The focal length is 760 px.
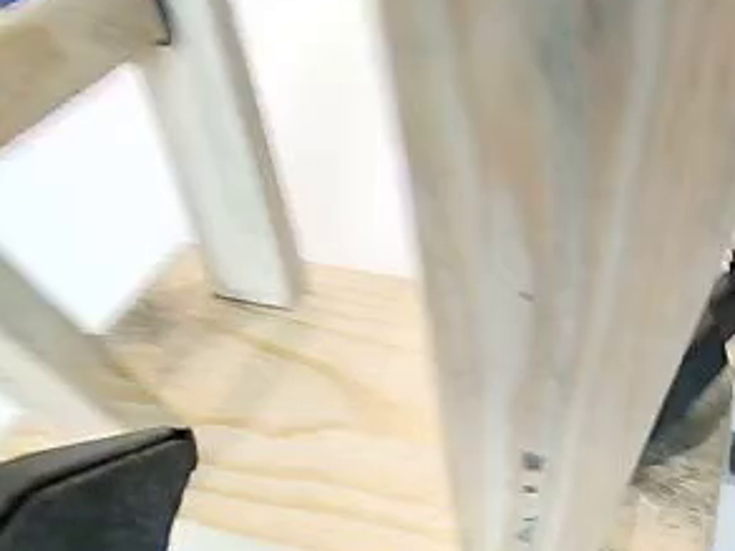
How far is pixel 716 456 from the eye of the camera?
0.727 ft

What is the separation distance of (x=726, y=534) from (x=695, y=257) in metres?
0.162

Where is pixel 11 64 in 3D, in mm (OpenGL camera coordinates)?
(-82, 48, -201)

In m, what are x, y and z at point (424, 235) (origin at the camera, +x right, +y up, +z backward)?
(0.008, 0.005, -0.107)

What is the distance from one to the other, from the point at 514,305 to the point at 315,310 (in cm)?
19.7

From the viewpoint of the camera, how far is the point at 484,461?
0.155 metres

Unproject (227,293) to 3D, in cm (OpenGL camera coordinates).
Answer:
(-5.4, -0.8, -31.1)

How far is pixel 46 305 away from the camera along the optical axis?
21.1 cm

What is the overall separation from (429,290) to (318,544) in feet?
0.423

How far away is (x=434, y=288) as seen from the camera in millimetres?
114

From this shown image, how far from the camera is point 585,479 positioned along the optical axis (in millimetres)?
151

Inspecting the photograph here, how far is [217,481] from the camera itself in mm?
241

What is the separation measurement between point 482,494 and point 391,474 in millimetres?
68

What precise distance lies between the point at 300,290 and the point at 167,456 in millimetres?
215

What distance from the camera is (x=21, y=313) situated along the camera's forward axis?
0.200 metres

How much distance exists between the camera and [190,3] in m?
0.237

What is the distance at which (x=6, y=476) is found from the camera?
0.242ft

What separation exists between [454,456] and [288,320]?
5.88 inches

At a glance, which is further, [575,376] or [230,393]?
[230,393]
